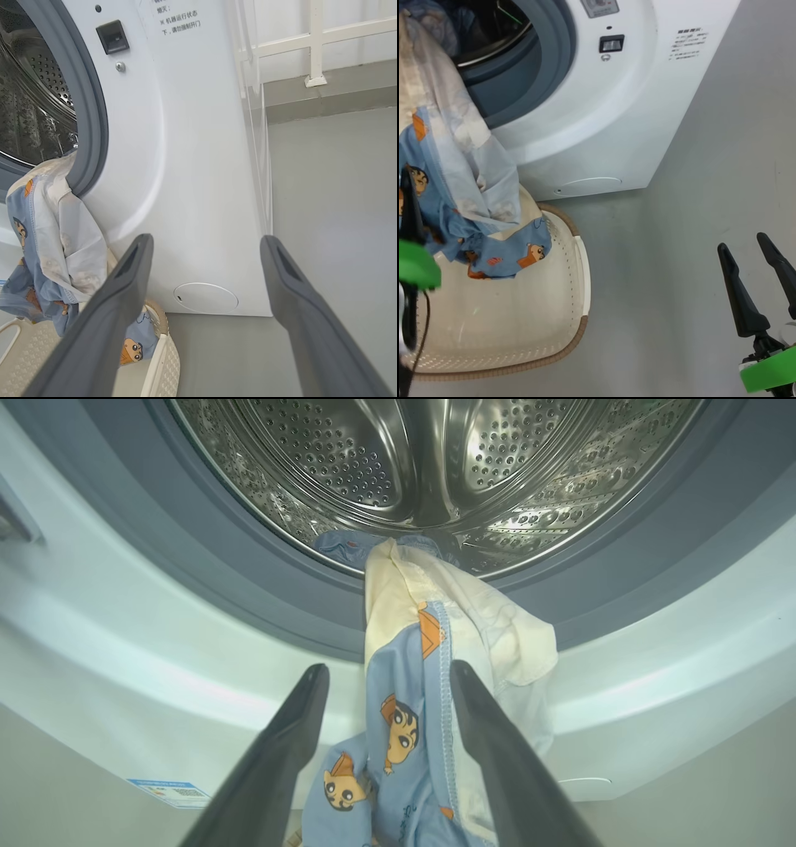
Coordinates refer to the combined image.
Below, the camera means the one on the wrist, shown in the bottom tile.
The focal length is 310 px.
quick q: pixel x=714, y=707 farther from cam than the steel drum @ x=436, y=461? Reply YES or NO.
NO
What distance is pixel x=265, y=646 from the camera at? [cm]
The depth is 17.8 cm.
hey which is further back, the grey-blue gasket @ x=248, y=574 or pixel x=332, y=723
Pixel x=332, y=723, it's more distant.
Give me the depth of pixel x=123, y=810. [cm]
The depth is 35.5 cm.
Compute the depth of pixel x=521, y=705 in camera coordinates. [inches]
The camera is 7.1 in from pixel x=521, y=705.
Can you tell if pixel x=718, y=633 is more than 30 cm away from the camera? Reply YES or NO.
NO
